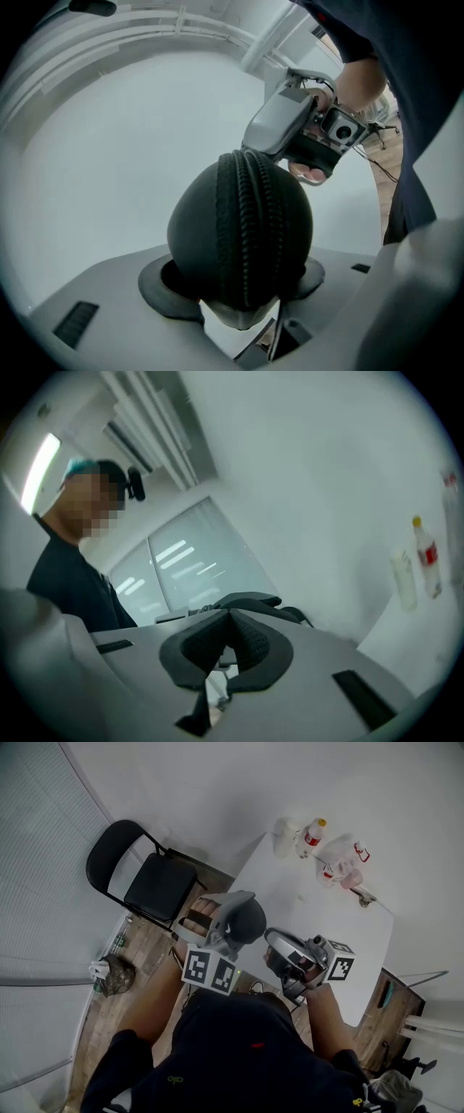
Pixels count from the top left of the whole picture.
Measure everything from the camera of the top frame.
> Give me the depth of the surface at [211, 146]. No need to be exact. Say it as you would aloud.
six hundred sixty-five millimetres
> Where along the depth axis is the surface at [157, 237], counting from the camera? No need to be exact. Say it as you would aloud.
four hundred nineteen millimetres
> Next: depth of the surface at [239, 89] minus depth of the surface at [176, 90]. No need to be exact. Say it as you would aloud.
two hundred millimetres
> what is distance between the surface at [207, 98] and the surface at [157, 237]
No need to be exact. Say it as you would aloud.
one thousand forty-seven millimetres
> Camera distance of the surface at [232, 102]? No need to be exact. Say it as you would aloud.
eight hundred fifty-one millimetres
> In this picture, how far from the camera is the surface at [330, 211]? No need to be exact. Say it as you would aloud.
five hundred twenty-five millimetres
